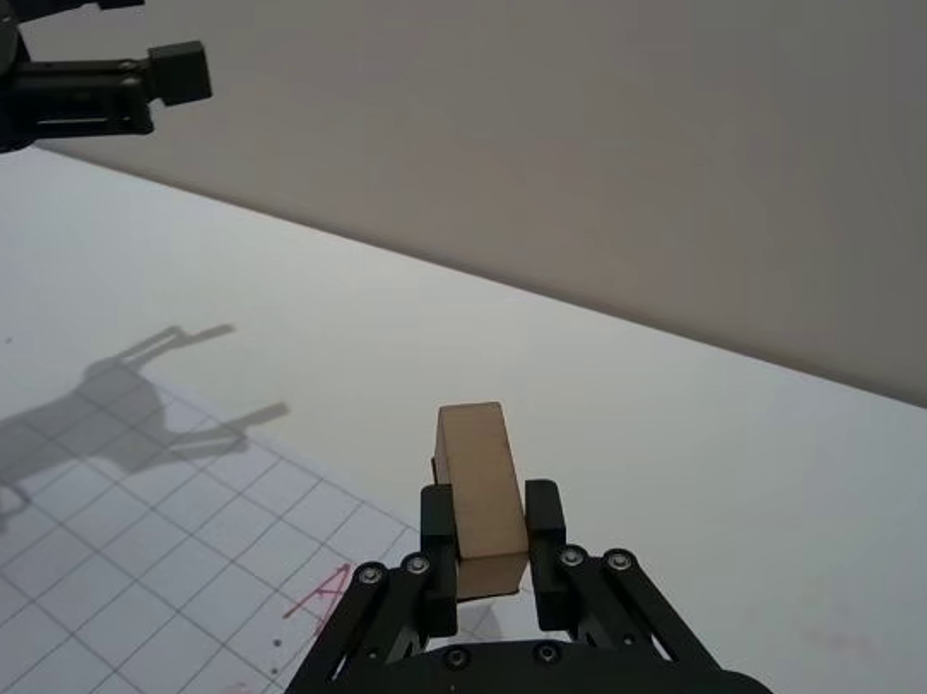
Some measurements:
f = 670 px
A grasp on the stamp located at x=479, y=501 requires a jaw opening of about 17mm.
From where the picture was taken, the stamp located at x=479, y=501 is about 166mm away.
